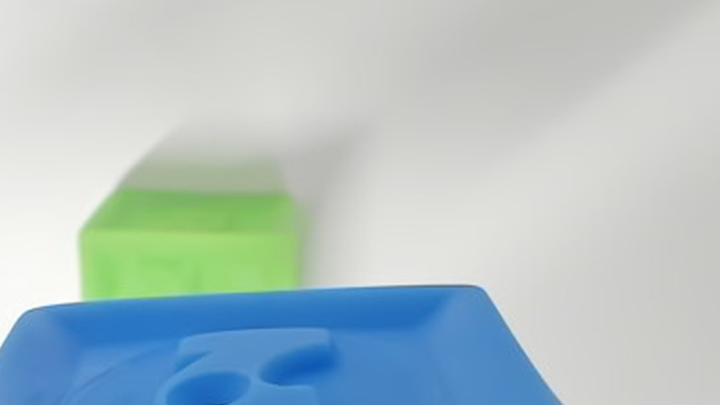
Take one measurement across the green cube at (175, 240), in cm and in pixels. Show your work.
Actual size ~ 5.4 cm
Endpoints: (80, 245), (297, 234)
Size in the image = sqrt((297 - 80)**2 + (245 - 234)**2) = 217 px
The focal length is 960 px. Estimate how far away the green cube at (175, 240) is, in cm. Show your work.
Distance = focal length * actual size / size in the image = 960 * 5.4 / 217 = 23.9 cm
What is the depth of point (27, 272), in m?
0.297
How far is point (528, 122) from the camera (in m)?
0.280
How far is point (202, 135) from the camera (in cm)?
28.3
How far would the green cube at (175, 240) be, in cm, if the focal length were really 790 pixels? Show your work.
Distance = focal length * actual size / size in the image = 790 * 5.4 / 217 = 19.7 cm
